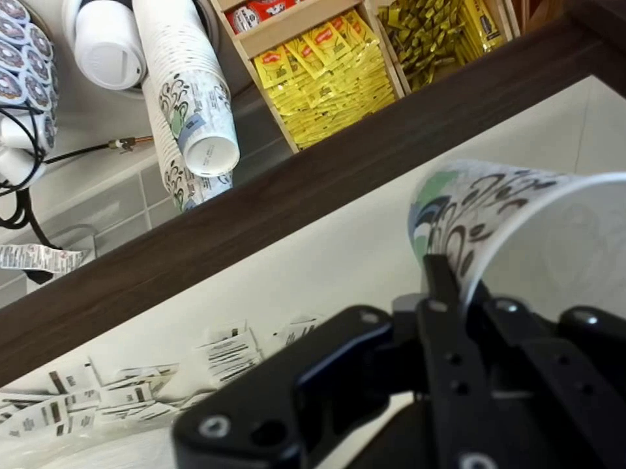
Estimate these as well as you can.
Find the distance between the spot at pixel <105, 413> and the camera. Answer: 13.3 inches.
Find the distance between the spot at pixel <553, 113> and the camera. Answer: 10.9 inches.
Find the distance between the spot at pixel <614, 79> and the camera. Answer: 10.1 inches.
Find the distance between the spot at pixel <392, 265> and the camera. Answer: 13.1 inches.
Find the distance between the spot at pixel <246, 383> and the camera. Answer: 3.8 inches.
